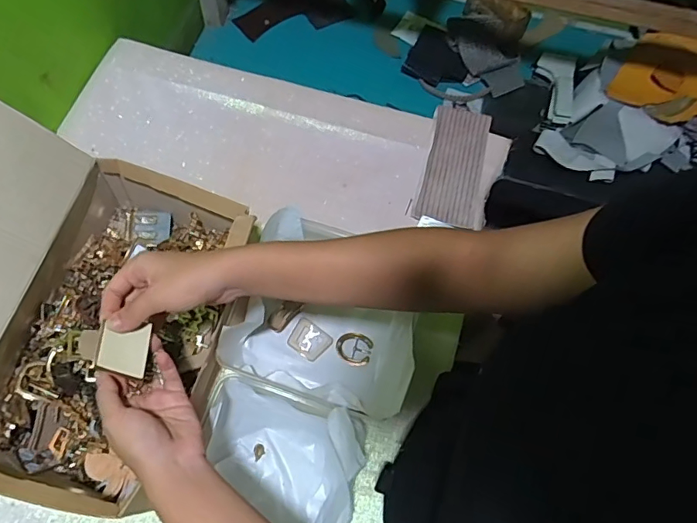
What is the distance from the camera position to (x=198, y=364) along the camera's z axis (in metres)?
0.509

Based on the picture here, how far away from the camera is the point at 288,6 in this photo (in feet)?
3.357

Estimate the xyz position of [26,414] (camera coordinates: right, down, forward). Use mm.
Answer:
(-333, 158, 479)

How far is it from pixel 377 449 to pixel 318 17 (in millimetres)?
849

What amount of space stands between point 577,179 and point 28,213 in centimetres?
83.7

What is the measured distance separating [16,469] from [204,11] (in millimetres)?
850

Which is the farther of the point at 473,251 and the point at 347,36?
the point at 347,36

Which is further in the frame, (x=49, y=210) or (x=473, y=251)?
(x=49, y=210)

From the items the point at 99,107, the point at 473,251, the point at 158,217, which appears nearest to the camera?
the point at 473,251

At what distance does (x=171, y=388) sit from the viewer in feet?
1.362

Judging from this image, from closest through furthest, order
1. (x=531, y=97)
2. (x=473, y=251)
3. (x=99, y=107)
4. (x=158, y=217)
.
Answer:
(x=473, y=251)
(x=158, y=217)
(x=99, y=107)
(x=531, y=97)

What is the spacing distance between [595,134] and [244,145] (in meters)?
0.616

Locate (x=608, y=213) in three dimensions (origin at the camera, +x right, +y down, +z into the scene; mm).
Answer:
(155, -29, 307)

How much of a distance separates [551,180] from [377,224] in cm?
37.8

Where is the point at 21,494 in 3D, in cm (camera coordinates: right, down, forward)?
(-28.3, 20.2, 40.0)

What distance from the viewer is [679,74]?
88.0cm

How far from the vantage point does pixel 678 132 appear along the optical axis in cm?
87.1

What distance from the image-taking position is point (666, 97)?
872mm

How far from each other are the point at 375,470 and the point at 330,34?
82.5 centimetres

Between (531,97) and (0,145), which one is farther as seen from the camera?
(531,97)

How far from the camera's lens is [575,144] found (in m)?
0.900

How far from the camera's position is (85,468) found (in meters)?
0.486

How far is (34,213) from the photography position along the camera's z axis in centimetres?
49.0
